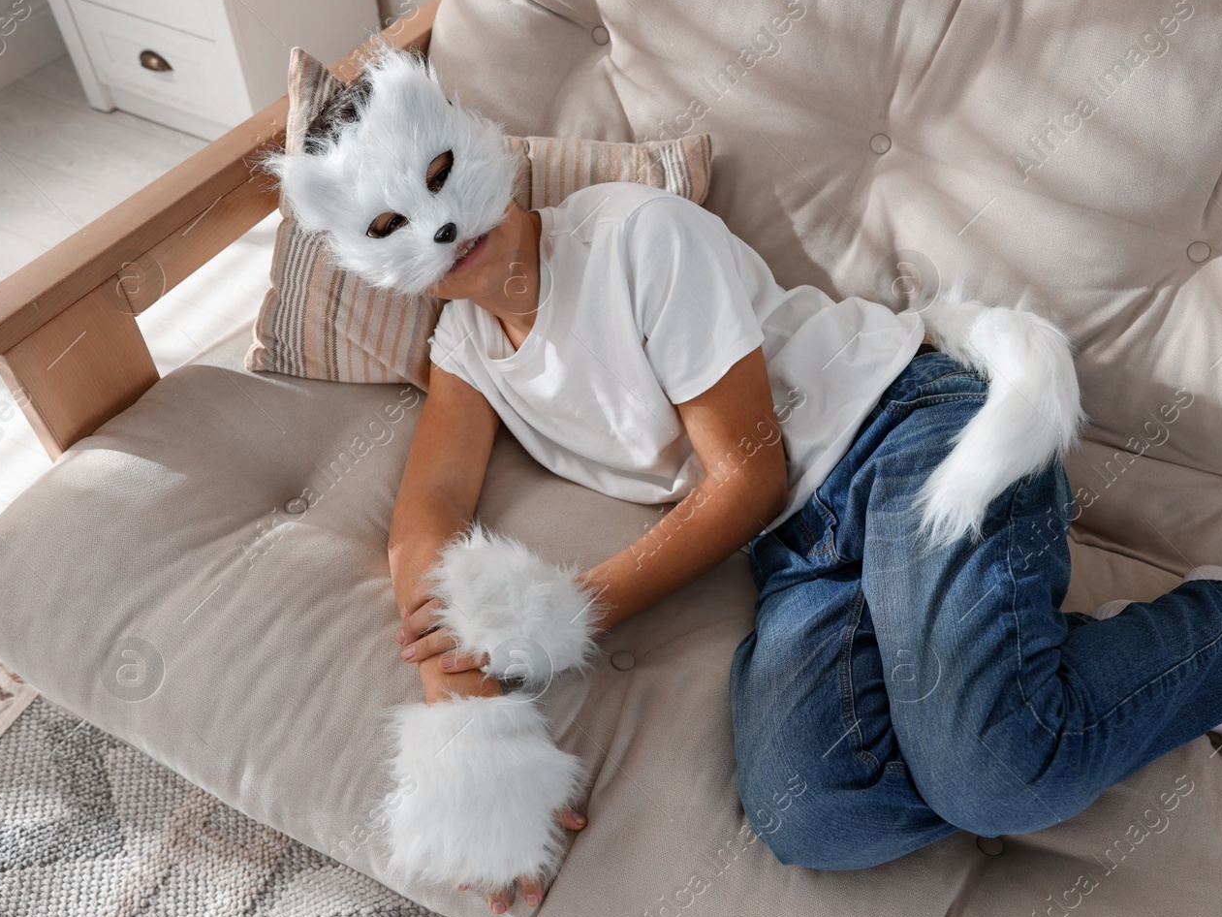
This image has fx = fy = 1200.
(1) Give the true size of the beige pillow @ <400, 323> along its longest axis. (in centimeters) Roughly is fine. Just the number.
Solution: 54
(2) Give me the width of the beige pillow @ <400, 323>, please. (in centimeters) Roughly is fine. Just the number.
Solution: 39
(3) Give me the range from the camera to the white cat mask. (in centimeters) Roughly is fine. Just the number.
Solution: 105
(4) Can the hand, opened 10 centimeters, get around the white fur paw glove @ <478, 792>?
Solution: No
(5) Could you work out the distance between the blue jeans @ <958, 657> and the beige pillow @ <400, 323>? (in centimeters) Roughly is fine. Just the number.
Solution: 68
